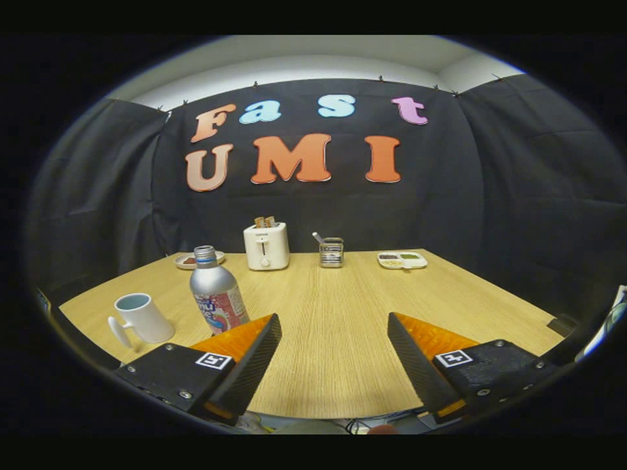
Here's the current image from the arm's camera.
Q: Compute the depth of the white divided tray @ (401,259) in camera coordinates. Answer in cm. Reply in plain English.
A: That's 70.0 centimetres.
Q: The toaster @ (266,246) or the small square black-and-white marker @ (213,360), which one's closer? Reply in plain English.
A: The small square black-and-white marker is closer.
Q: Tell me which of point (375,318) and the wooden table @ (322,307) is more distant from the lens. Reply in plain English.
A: Probably the wooden table @ (322,307).
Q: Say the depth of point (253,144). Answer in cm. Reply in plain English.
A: Depth: 92.1 centimetres.
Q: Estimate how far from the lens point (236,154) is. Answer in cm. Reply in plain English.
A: 94.3 centimetres, roughly.
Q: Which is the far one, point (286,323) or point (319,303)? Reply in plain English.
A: Point (319,303) is more distant.
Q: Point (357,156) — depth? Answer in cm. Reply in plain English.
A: 86.4 centimetres, roughly.
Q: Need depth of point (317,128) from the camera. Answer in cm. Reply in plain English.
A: Somewhere near 86.4 centimetres.
